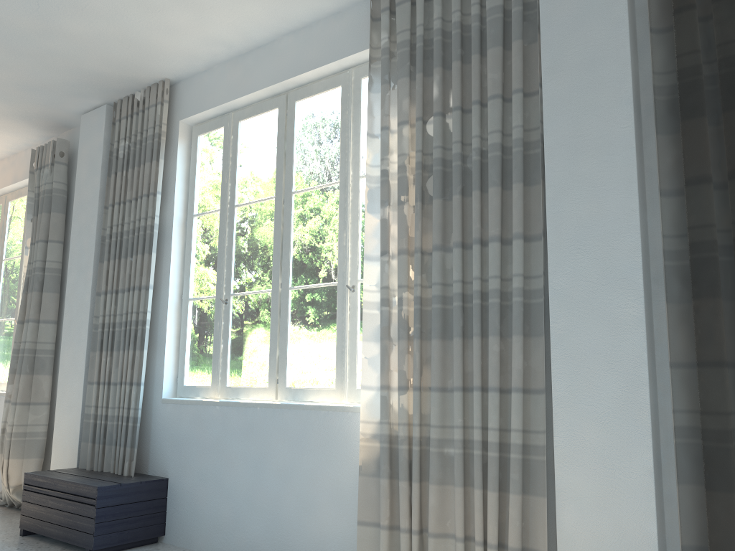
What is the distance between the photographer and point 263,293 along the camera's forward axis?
4.02 metres

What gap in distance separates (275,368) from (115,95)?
8.74ft

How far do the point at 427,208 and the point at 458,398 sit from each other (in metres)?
0.96

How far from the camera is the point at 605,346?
98.0 inches

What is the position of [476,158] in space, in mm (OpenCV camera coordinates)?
(509, -587, 2980)

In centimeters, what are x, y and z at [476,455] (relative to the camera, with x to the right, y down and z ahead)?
(47, 74, 275)

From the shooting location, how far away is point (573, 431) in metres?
2.52

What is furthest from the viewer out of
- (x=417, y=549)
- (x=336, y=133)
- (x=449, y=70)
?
(x=336, y=133)

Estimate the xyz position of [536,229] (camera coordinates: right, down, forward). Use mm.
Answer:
(747, -240, 2815)

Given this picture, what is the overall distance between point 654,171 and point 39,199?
4.87 m

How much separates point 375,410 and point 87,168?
3.39m

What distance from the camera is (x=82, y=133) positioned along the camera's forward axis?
5.25 meters

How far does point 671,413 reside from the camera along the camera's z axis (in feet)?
7.96

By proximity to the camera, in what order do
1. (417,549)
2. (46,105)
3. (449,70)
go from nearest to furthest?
1. (417,549)
2. (449,70)
3. (46,105)

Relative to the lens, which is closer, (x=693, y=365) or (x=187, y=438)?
(x=693, y=365)

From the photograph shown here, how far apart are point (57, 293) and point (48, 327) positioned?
284 mm

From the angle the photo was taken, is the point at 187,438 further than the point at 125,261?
No

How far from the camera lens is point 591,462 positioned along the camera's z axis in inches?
96.9

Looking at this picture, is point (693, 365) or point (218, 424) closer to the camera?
point (693, 365)

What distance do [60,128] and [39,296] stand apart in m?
1.54

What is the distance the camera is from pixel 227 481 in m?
3.84

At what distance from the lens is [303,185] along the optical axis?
393 cm

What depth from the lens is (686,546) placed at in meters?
2.30
